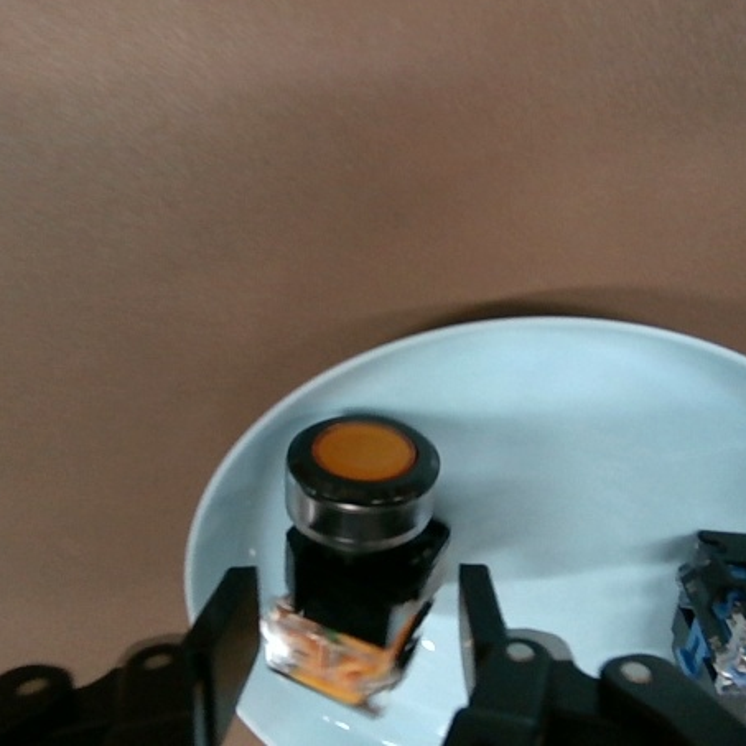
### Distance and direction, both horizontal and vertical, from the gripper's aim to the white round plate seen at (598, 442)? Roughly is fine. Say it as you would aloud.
Right by fifty-seven millimetres, then up by forty-three millimetres

